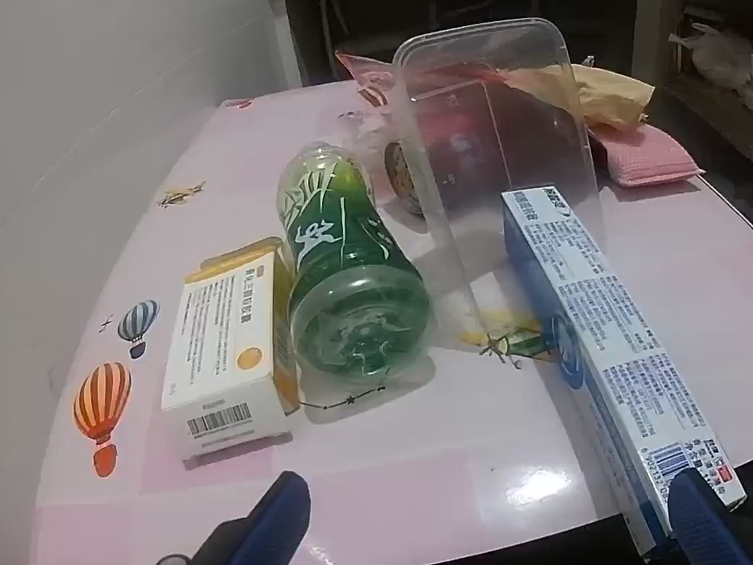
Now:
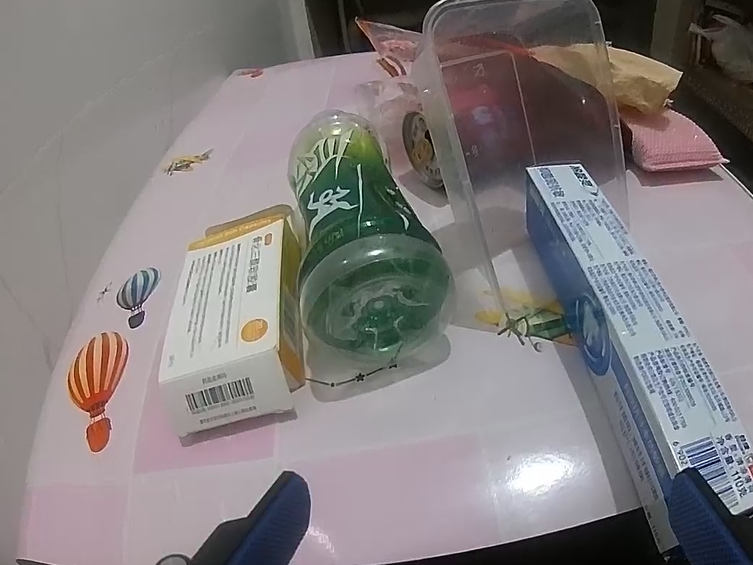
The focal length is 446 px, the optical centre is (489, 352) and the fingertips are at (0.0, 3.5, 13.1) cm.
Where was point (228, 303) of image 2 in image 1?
[224, 333]
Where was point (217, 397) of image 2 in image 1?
[217, 422]
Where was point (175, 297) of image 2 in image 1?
[174, 328]
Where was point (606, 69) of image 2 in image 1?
[575, 90]
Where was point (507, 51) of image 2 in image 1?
[479, 80]
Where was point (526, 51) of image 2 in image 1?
[499, 77]
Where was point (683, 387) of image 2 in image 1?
[652, 396]
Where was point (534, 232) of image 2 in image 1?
[512, 254]
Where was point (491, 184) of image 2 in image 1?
[471, 208]
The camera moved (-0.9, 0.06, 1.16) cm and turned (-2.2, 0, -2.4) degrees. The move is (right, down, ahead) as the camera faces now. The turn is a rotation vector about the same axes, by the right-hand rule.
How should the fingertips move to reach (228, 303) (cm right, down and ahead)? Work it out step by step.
Match in image 1: (224, 333)
Lens distortion: too large to triangulate
Depth by eye ≈ 20.6 cm
Right of the camera ≈ -13.8 cm
Down from the camera ≈ -2.6 cm
From the fingertips = (right, down, depth) - fingertips = (-13.8, -2.6, 20.6) - (0.0, 3.5, 13.1) = (-13.8, -6.1, 7.5) cm
Between the fingers? no
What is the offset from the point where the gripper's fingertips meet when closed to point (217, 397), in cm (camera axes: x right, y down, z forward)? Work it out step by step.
Match in image 1: (217, 422)
Lens distortion: too large to triangulate
Depth by eye ≈ 18.5 cm
Right of the camera ≈ -13.0 cm
Down from the camera ≈ 2.2 cm
From the fingertips = (right, down, depth) - fingertips = (-13.0, 2.2, 18.5) - (0.0, 3.5, 13.1) = (-13.0, -1.3, 5.4) cm
Between the fingers? no
